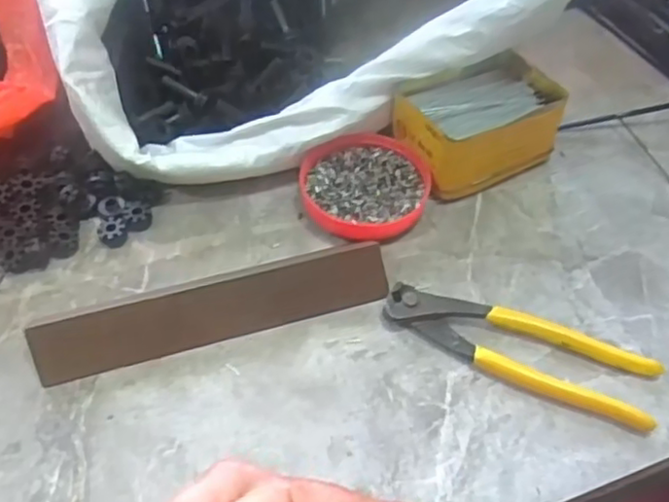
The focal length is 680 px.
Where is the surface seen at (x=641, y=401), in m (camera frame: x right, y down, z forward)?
(0.180, 0.088, 0.397)

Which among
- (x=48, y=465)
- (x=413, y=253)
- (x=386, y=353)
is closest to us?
(x=48, y=465)

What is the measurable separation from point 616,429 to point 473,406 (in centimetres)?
8.0

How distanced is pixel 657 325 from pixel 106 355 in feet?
1.13

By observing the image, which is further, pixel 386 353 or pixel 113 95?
pixel 113 95

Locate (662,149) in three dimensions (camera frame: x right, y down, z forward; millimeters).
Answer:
(263, -82, 542)

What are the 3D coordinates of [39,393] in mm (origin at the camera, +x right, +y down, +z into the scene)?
(-171, 83, 392)

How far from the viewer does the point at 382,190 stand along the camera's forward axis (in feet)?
1.61

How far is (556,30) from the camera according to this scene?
64.3 centimetres

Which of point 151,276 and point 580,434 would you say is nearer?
point 580,434

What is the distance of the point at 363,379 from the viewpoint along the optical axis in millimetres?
400

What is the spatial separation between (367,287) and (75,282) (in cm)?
19.3

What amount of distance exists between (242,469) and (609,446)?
0.26 meters

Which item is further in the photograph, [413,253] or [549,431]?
[413,253]

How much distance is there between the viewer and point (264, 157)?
1.564 ft

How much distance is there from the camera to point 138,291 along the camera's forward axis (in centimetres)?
44.2

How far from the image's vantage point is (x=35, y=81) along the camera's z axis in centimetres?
51.6

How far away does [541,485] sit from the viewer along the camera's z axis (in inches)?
14.25

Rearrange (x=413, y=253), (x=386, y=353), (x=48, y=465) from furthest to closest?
(x=413, y=253)
(x=386, y=353)
(x=48, y=465)

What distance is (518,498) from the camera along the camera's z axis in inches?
14.06

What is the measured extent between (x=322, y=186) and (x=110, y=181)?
0.500 feet

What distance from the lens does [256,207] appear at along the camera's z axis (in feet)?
1.61

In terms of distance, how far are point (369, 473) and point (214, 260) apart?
0.584ft
